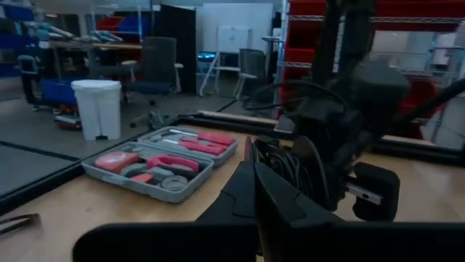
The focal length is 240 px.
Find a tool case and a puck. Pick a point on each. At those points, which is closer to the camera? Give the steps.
Tool case: at (147, 151), depth: about 46.2 cm
Puck: at (175, 183), depth: about 36.5 cm
Compare the depths: 36.5 < 46.2
Closer to the camera: puck
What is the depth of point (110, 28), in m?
4.552
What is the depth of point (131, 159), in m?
0.418
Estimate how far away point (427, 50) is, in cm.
183.7
